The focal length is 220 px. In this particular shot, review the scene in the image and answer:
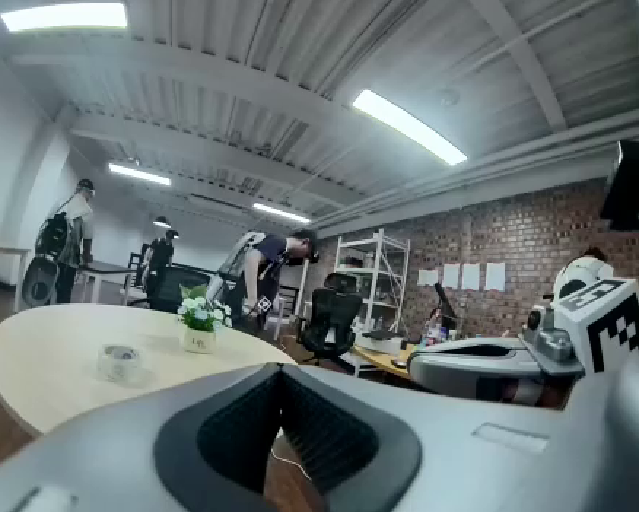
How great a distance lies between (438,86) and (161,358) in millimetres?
2633

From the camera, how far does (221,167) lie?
3033 millimetres

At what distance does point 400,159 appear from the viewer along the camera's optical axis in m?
2.882

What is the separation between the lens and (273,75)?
5.736 feet

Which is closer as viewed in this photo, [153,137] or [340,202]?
[153,137]

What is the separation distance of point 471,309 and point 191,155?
4.203 meters

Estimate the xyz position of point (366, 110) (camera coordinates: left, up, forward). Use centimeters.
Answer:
(-38.3, 107.0, 147.0)

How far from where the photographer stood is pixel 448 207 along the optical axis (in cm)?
281.6

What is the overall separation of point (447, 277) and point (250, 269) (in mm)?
2461

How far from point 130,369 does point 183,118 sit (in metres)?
3.320

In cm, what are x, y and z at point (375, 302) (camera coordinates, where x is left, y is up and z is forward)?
(-74.1, -60.5, 286.6)

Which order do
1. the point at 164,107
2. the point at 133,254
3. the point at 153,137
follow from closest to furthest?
1. the point at 164,107
2. the point at 153,137
3. the point at 133,254

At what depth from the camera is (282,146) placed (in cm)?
299.7

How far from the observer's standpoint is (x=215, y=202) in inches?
183.95

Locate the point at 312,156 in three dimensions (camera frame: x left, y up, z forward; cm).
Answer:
(6.6, 150.2, 317.4)

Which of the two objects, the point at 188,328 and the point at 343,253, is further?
the point at 343,253

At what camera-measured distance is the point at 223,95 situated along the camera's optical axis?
6.627 ft

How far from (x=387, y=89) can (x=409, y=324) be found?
2765 millimetres

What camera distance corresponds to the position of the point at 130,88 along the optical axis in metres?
1.674

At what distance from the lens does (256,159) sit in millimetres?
3220

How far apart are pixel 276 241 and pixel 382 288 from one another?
217.4cm

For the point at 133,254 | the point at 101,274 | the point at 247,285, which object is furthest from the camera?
the point at 133,254

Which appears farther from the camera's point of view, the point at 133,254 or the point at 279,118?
the point at 133,254
